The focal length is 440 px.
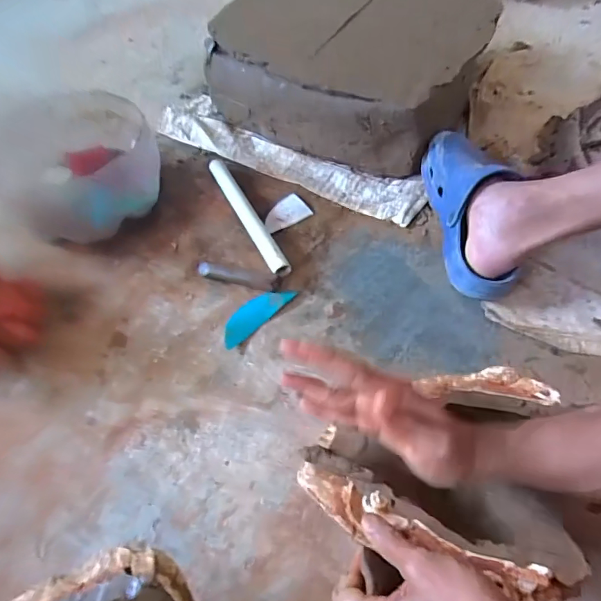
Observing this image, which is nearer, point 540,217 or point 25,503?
point 25,503

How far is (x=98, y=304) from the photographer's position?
0.602 meters

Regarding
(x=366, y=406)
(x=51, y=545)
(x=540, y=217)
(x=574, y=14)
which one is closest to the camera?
(x=366, y=406)

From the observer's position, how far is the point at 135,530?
17.25 inches

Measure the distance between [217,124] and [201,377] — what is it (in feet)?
1.640

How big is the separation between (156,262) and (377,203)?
0.348m

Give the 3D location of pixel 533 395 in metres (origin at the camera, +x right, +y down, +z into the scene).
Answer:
(0.220, 0.089, 0.413)

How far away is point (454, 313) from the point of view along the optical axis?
559 millimetres

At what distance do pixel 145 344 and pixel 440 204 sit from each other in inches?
17.55

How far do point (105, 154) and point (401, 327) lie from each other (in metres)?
0.562

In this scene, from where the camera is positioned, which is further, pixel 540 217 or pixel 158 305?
pixel 158 305

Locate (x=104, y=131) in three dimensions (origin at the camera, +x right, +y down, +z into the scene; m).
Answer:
(-0.326, -0.283, 0.732)

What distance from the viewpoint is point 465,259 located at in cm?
56.2

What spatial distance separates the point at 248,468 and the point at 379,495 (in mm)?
149

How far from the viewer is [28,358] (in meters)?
0.539

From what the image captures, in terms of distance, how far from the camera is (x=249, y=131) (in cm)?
80.4

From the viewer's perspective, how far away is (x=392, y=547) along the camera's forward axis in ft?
1.101

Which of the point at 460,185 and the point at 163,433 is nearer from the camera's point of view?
the point at 163,433

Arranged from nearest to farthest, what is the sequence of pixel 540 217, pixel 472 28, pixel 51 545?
pixel 51 545 < pixel 540 217 < pixel 472 28

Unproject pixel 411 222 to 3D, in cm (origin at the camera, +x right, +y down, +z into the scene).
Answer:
(16.8, -11.8, 66.2)

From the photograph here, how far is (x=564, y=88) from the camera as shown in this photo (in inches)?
33.85

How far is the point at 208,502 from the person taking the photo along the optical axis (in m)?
0.450

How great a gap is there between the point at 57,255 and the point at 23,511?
0.356m
